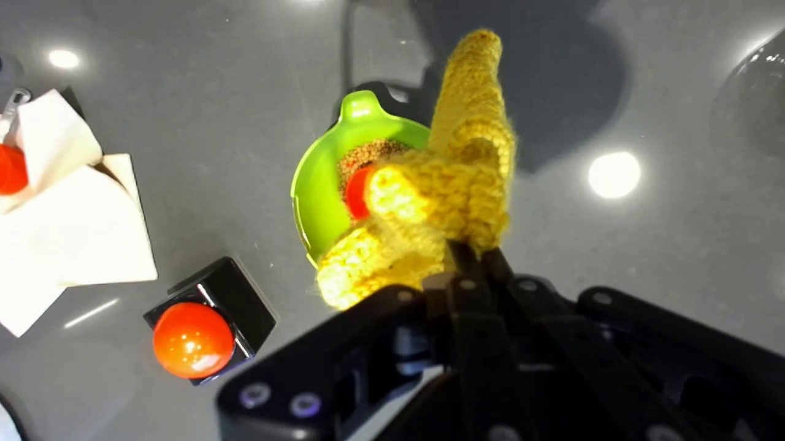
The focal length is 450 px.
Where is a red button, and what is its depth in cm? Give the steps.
Position in the image: (192, 332)
Edges: (153, 340), (233, 340)
Apparent size = 233 - 153 = 80 px
Real size ~ 8.3 cm
Distance = focal length * real size / apparent size = 450 * 8.3 / 80 = 46.7 cm
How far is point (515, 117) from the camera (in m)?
0.499
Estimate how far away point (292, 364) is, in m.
0.093
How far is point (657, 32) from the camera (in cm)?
46.8
